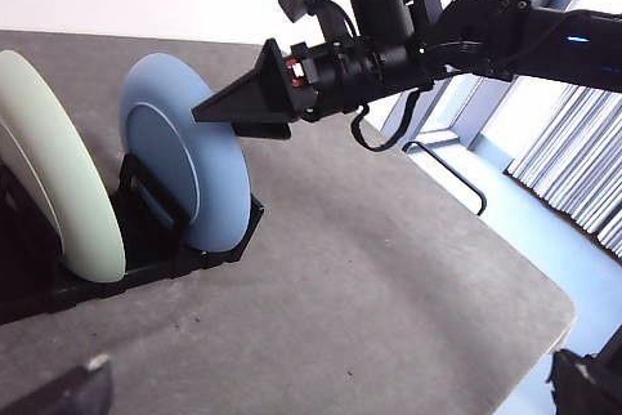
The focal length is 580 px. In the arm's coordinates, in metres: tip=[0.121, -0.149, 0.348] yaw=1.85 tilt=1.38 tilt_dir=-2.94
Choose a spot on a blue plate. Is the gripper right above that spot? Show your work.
Blue plate: pixel (188, 172)
Where the gripper would land: below the picture
Error right in the picture ≈ -0.063 m
Error up in the picture ≈ 0.373 m
Picture right, in the arm's axes = (cos(yaw), sin(yaw)) = (cos(1.85), sin(1.85)) = (-0.276, 0.961)
Picture up, in the arm's axes = (-sin(yaw), cos(yaw)) = (-0.961, -0.276)
Move = error right × picture right + error up × picture up = -0.063 × (-0.276, 0.961) + 0.373 × (-0.961, -0.276) = (-0.341, -0.163) m
Target = tip + move = (0.121, -0.149) + (-0.341, -0.163) = (-0.220, -0.312) m
Length of the move = √((-0.341)² + (-0.163)²) = 0.378 m
Lined up (within 0.02 m)? 0.378 ≥ 0.02, so no
